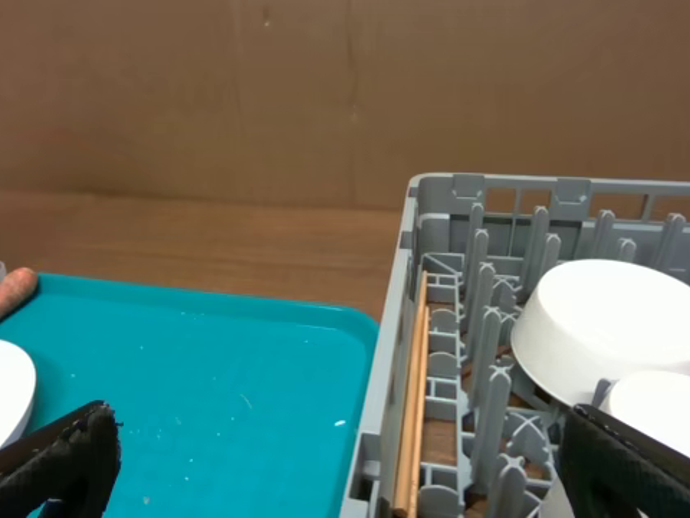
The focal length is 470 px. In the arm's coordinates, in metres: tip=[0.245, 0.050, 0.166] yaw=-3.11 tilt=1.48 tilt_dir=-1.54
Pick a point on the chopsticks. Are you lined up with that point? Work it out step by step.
Chopsticks: at (414, 389)
Spot straight below the gripper: below the image
Gap right in the image ≈ 0.043 m
Gap up in the image ≈ 0.144 m
Image right, in the arm's axes = (cos(yaw), sin(yaw)) = (cos(-3.11), sin(-3.11)) = (-1.000, -0.032)
Image up, in the arm's axes = (-sin(yaw), cos(yaw)) = (0.032, -1.000)
Move = gap right × image right + gap up × image up = 0.043 × (-1.000, -0.032) + 0.144 × (0.032, -1.000) = (-0.038, -0.145) m
Goal = tip + move = (0.245, 0.050) + (-0.038, -0.145) = (0.207, -0.095) m
Distance to move = √((-0.038)² + (-0.145)²) = 0.150 m
Lined up (within 0.02 m)? 0.150 ≥ 0.02, so no
